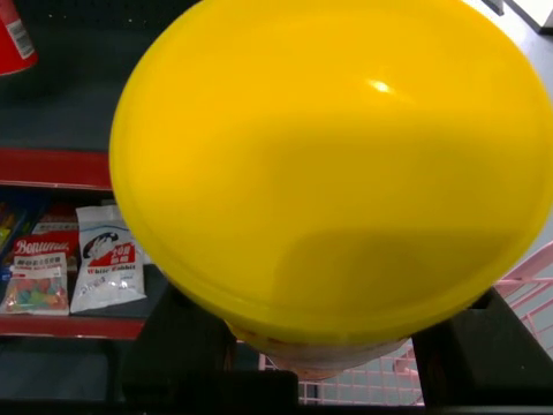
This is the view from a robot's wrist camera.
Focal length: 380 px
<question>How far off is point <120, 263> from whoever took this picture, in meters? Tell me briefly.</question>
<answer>The camera sees point <120, 263> at a depth of 0.743 m.</answer>
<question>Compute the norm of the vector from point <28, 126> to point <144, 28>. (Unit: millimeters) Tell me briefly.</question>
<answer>In the real scene, point <28, 126> and point <144, 28> are separated by 267 mm, point to point.</answer>
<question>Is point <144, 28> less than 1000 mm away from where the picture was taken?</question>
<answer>yep</answer>
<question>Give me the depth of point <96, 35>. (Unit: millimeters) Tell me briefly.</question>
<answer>Seen from the camera, point <96, 35> lies at a depth of 577 mm.</answer>
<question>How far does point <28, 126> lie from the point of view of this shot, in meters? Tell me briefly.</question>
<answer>Along the camera's viewing axis, point <28, 126> is 0.416 m out.</answer>
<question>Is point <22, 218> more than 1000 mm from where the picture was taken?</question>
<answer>nope</answer>
